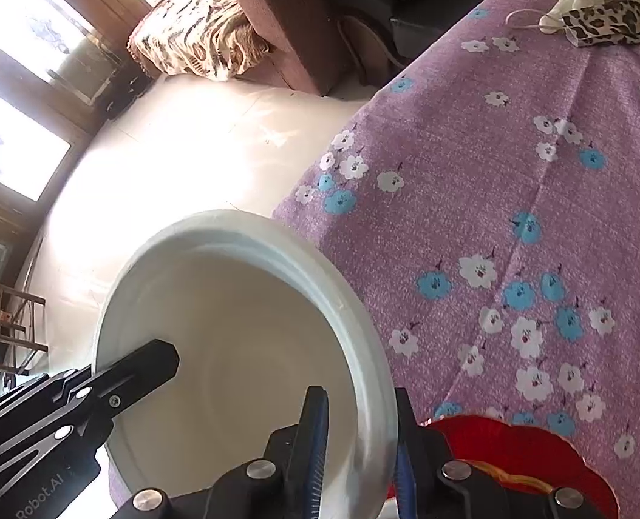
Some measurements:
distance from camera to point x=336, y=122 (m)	1.4
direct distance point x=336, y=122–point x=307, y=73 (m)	0.2
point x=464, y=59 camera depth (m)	0.3
